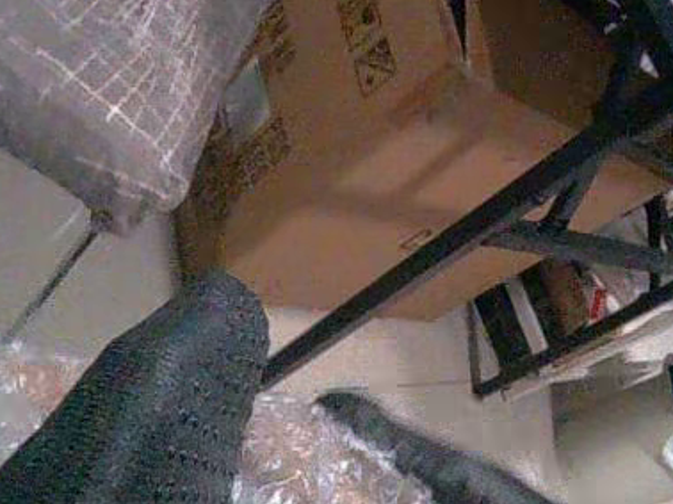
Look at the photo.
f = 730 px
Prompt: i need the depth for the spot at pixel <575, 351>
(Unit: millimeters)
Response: roughly 1239 millimeters

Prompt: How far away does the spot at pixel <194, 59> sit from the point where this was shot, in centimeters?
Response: roughly 59.0 centimeters

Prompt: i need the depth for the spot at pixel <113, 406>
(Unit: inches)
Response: roughly 2.8 inches

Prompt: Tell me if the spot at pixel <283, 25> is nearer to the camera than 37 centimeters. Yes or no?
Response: no

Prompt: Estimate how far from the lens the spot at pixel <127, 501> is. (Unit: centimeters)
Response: roughly 6.6 centimeters

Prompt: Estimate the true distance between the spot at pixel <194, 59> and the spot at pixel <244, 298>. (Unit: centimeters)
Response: roughly 52.6 centimeters

